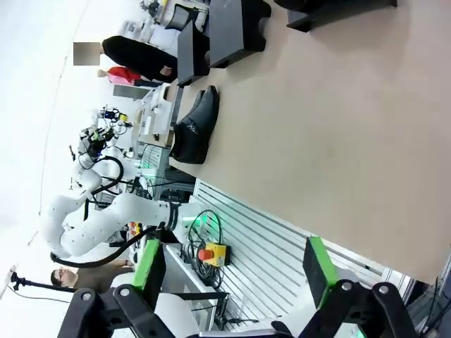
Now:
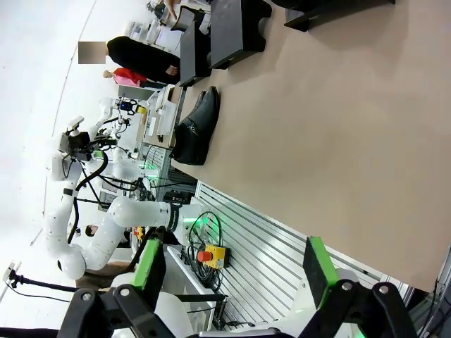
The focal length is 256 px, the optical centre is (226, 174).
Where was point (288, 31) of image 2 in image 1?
[289, 31]
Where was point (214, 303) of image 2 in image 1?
[215, 300]
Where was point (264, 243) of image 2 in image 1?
[265, 241]
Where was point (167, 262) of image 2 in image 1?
[167, 261]
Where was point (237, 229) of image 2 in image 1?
[238, 227]
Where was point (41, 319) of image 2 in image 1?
[39, 320]
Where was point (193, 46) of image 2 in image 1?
[191, 44]
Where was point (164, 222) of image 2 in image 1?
[165, 219]
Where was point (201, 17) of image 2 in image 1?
[196, 16]
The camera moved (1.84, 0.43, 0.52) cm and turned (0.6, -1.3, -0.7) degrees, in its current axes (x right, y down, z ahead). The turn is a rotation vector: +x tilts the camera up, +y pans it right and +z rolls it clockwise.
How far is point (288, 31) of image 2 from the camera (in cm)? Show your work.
Match in image 1: (289, 31)
Lens distortion: too large to triangulate
Depth by eye ≈ 52.5 cm
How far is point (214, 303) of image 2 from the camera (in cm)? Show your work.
Match in image 1: (215, 300)
Lens distortion: too large to triangulate
Depth by eye ≈ 83.2 cm
